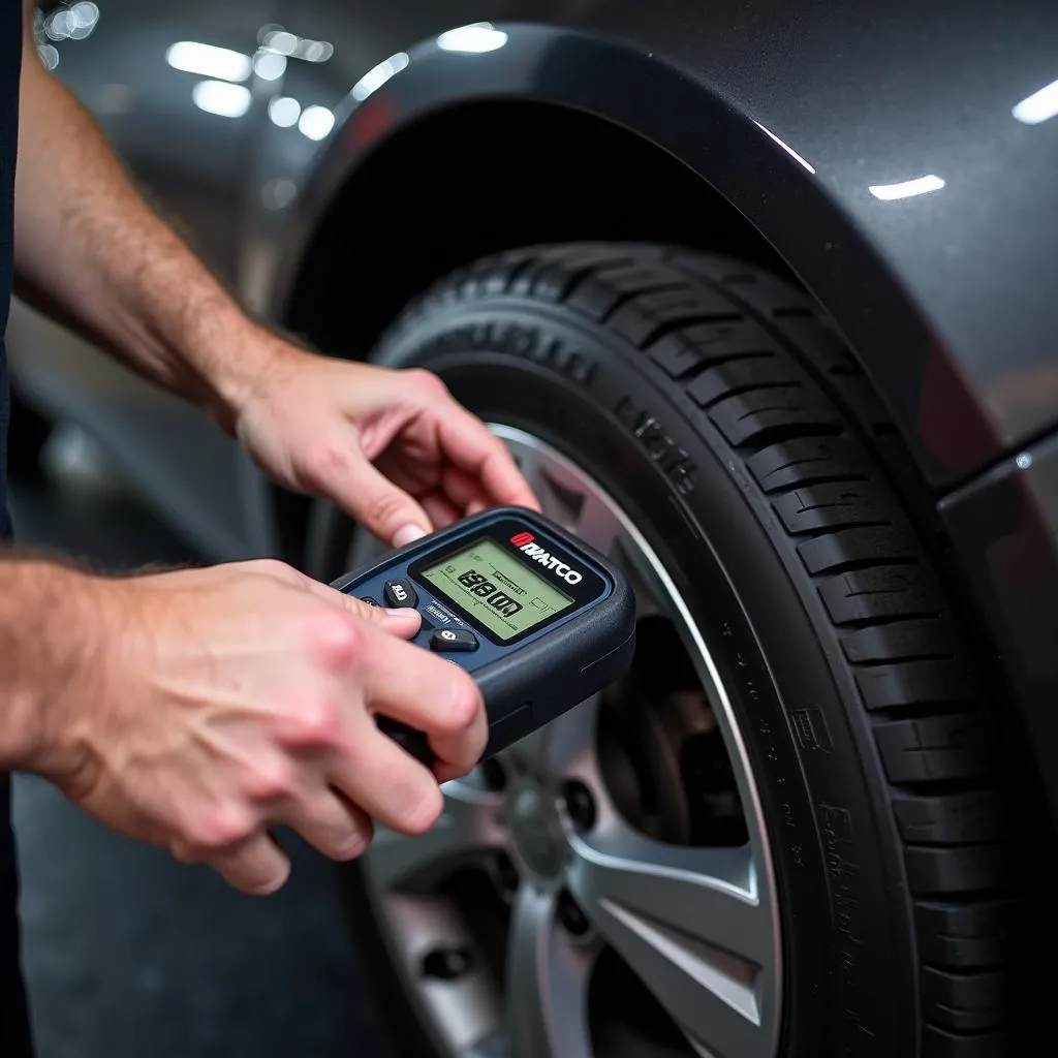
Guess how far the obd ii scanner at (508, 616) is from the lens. It's 26 inches away.
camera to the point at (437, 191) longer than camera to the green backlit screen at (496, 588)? yes
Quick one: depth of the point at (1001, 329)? Estimated at 23 inches.
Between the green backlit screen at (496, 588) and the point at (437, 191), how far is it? Roughly 11 inches.
